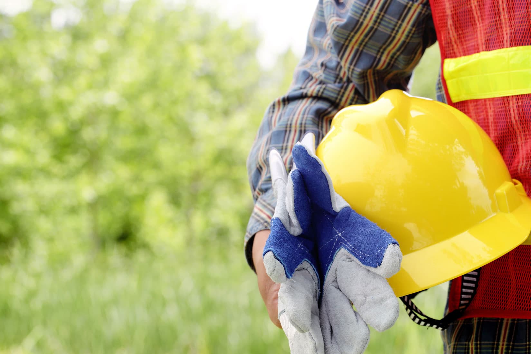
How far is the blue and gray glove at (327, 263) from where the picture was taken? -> 34.9in.
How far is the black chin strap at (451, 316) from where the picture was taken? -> 40.6in.
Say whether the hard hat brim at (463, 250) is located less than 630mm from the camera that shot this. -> No.
